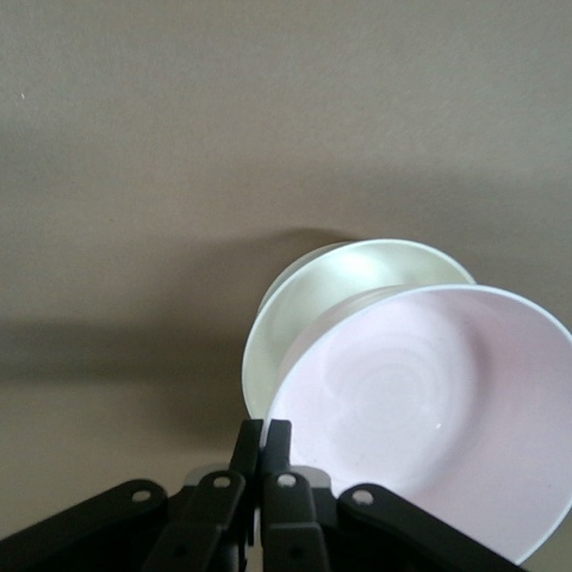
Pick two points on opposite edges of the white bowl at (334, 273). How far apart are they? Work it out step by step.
True size ≈ 10.4 cm
Opposite edges: (243, 363), (425, 245)
Apparent size = sqrt((425 - 243)^2 + (363 - 245)^2) = 217 px
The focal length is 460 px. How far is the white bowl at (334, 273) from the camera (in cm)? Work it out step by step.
Distance from the camera = focal length * true size / apparent size = 460 * 10.4 / 217 = 22.0 cm
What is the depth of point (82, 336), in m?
0.216
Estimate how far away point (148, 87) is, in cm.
19.1
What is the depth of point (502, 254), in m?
0.243
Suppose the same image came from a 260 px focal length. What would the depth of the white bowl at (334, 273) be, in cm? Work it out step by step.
Distance from the camera = focal length * true size / apparent size = 260 * 10.4 / 217 = 12.5 cm
